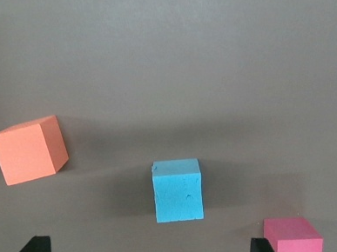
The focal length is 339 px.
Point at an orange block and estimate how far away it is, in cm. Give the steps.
Pixel: (29, 149)
Edge pixels: (22, 124), (39, 178)
Apparent size = sqrt((39 - 22)**2 + (178 - 124)**2) = 57 px
Real size ~ 6.6 cm
Distance = focal length * real size / apparent size = 339 * 6.6 / 57 = 39.3 cm
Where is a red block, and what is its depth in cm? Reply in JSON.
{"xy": [293, 246], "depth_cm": 42.3}
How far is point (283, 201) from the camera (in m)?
0.476
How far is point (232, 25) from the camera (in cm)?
42.8
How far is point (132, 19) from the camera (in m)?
0.422
